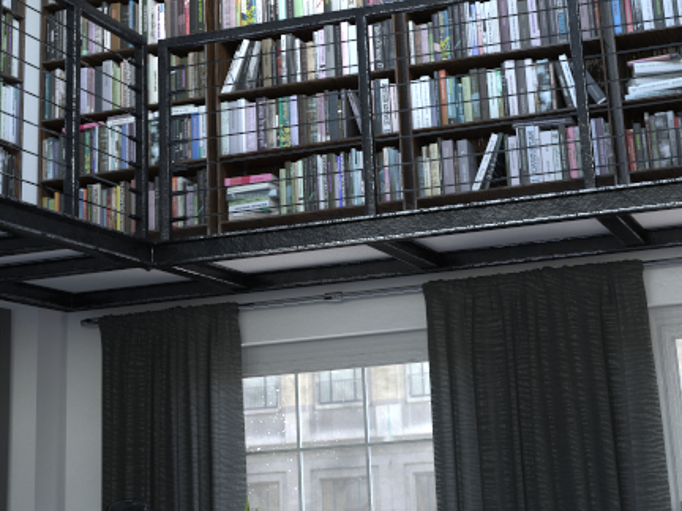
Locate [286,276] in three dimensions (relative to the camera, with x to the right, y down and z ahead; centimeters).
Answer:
(-24, 9, 630)

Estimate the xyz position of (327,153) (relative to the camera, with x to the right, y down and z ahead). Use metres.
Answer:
(-0.06, -0.45, 6.26)

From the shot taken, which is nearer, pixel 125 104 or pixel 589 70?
pixel 589 70

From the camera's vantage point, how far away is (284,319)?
633 cm

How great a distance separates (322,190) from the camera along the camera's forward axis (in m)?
6.06

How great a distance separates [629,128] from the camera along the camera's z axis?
576 centimetres

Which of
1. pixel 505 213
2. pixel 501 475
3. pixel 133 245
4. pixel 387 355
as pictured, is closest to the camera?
pixel 505 213

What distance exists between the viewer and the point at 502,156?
5891 mm

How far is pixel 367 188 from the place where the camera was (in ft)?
17.3

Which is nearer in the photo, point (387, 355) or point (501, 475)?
point (501, 475)

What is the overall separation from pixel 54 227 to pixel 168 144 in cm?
83

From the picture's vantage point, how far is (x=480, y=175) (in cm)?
583

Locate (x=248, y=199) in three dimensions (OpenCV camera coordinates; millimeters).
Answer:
(-403, -248, 6181)

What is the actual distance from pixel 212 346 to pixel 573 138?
1.87 meters

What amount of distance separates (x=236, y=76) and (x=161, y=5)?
0.54 metres

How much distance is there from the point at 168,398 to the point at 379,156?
56.5 inches

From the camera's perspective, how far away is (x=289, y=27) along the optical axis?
5478 millimetres

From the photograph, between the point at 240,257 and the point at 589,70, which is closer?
the point at 240,257

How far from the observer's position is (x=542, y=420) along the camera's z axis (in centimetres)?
576

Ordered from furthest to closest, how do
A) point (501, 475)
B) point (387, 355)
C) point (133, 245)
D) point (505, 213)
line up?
point (387, 355), point (501, 475), point (133, 245), point (505, 213)

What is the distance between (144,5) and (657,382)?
2874mm

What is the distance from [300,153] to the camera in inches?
245

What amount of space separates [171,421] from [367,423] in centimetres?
86
